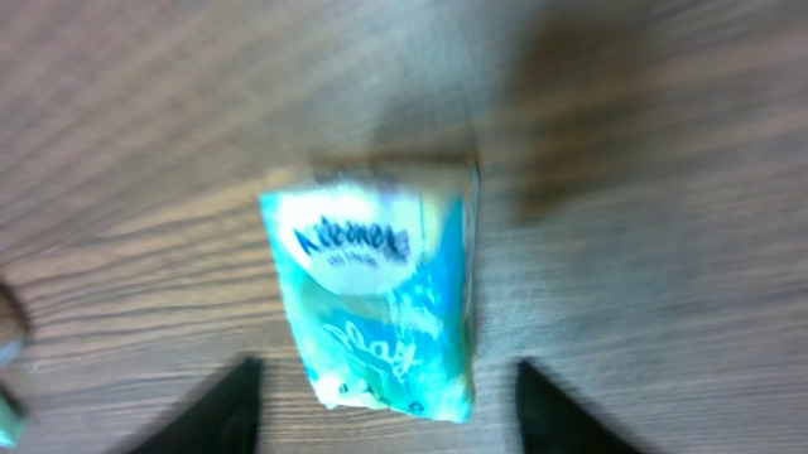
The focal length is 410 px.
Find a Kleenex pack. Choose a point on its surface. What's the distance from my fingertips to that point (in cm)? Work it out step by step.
Where the fingertips would meet: at (399, 375), depth ≈ 9.5 cm
Kleenex pack: at (371, 222), depth ≈ 9.2 cm
Ahead = object depth − fingertip depth = 9.2 − 9.5 = -0.3 cm
Right of the fingertips ≈ -0.6 cm
Down from the fingertips ≈ -3.5 cm
Straight-line distance = √(ahead² + right² + down²) = √((-0.3)² + (-0.6)² + (-3.5)²) = 3.6 cm
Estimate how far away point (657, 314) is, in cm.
12.1
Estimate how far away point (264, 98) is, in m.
0.117
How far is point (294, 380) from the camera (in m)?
0.170
